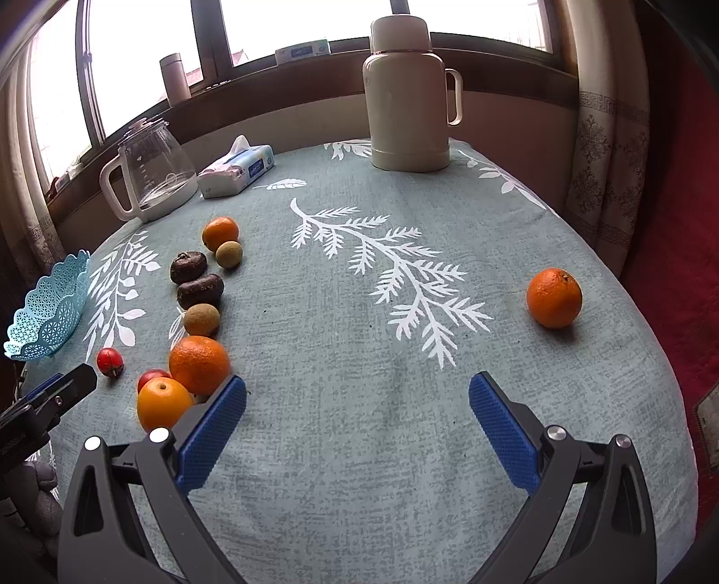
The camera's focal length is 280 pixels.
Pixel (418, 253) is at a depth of 22.2 cm.
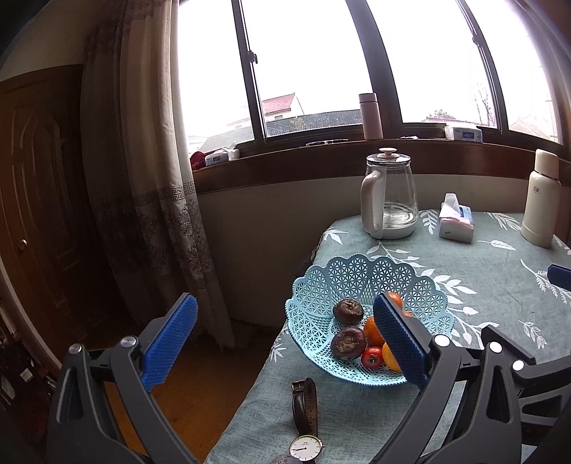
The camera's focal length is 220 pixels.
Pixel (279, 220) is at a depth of 83.9 cm.
